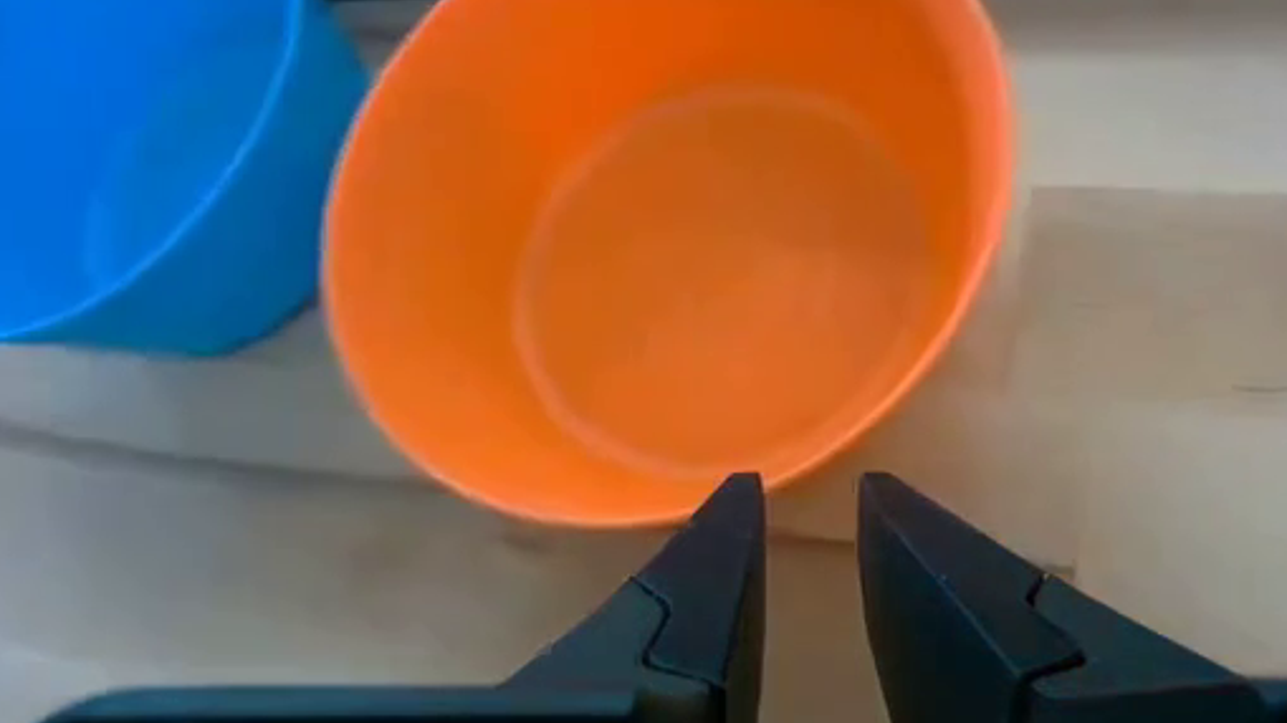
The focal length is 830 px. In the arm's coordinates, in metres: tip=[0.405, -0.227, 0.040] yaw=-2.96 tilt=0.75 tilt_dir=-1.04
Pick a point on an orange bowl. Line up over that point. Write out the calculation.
Orange bowl: at (666, 216)
Going straight down, the gripper lands at: (889, 561)
Error right in the image ≈ -0.043 m
Error up in the image ≈ 0.075 m
Image right, in the arm's axes = (cos(yaw), sin(yaw)) = (cos(-2.96), sin(-2.96)) = (-0.984, -0.181)
Image up, in the arm's axes = (-sin(yaw), cos(yaw)) = (0.181, -0.984)
Move = error right × image right + error up × image up = -0.043 × (-0.984, -0.181) + 0.075 × (0.181, -0.984) = (0.056, -0.066) m
New position = tip + move = (0.405, -0.227) + (0.056, -0.066) = (0.461, -0.293) m
Length of the move = √(0.056² + (-0.066)²) = 0.087 m
Lined up before the move (within 0.02 m)? 0.087 ≥ 0.02, so no
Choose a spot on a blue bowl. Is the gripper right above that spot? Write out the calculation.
Blue bowl: at (155, 77)
Going straight down, the gripper lands at: (889, 561)
Error right in the image ≈ -0.182 m
Error up in the image ≈ 0.129 m
Image right, in the arm's axes = (cos(yaw), sin(yaw)) = (cos(-2.96), sin(-2.96)) = (-0.984, -0.181)
Image up, in the arm's axes = (-sin(yaw), cos(yaw)) = (0.181, -0.984)
Move = error right × image right + error up × image up = -0.182 × (-0.984, -0.181) + 0.129 × (0.181, -0.984) = (0.202, -0.094) m
New position = tip + move = (0.405, -0.227) + (0.202, -0.094) = (0.607, -0.321) m
Length of the move = √(0.202² + (-0.094)²) = 0.223 m
Lined up (within 0.02 m)? 0.223 ≥ 0.02, so no
